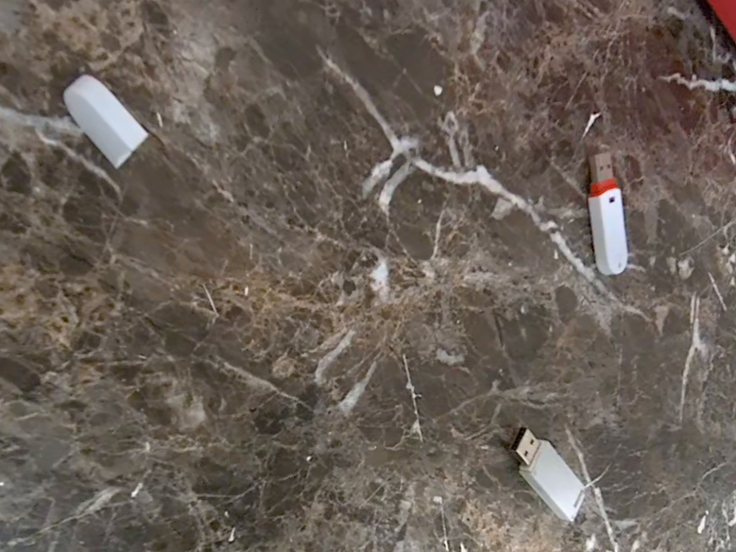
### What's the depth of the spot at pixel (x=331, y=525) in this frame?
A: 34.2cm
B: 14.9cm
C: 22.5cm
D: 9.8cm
C

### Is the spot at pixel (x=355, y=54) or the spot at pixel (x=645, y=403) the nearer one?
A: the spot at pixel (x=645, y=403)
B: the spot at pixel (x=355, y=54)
B

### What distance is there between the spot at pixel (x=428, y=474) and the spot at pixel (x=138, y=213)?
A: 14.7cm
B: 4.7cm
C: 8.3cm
A

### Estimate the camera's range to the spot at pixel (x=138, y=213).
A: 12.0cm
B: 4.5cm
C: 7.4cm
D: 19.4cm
D

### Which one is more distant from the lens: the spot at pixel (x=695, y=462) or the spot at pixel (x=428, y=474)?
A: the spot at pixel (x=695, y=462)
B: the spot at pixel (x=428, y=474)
A

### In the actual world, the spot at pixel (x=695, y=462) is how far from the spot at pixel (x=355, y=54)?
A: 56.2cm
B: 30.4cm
B

